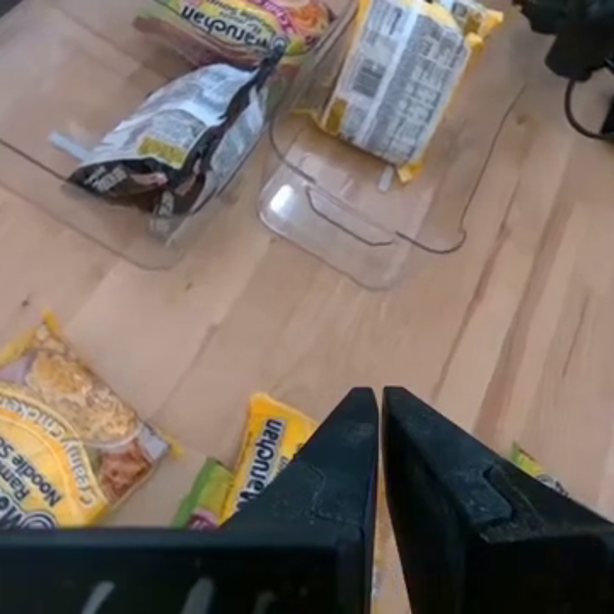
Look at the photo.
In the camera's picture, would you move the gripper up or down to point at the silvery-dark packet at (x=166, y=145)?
up

